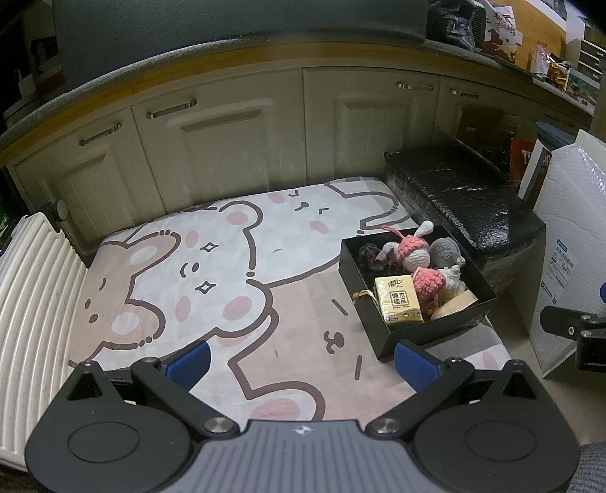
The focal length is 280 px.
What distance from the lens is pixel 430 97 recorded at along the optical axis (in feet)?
1.752

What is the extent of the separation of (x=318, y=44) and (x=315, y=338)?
51.1 cm

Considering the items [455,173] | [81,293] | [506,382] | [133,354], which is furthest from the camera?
[455,173]

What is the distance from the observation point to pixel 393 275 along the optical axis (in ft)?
1.305

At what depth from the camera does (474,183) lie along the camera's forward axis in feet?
1.664

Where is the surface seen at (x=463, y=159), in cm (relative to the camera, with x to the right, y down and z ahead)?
(39.7, -29.1, 57.2)

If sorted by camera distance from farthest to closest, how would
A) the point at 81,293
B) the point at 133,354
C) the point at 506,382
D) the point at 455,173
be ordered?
the point at 455,173, the point at 81,293, the point at 133,354, the point at 506,382

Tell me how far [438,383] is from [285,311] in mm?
350

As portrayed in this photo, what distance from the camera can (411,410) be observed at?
65 mm

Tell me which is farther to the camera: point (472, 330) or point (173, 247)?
point (173, 247)

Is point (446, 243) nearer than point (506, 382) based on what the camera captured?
No

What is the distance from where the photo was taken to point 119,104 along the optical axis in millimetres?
376

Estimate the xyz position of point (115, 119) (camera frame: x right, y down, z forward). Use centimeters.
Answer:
(-37.0, -31.2, 40.1)

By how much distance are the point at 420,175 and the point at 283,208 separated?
30.6cm

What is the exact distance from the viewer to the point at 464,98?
54.0cm

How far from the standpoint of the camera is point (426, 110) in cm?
56.3

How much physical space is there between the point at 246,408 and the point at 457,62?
800 mm

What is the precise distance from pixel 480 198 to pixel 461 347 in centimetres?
31.1

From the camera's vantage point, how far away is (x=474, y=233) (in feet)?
1.394

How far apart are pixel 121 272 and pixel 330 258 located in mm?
420

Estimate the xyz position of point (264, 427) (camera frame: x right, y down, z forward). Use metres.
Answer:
(-0.009, 0.036, 0.060)

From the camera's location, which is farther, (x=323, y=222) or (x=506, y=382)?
(x=323, y=222)

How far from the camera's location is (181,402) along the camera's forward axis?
0.222 feet
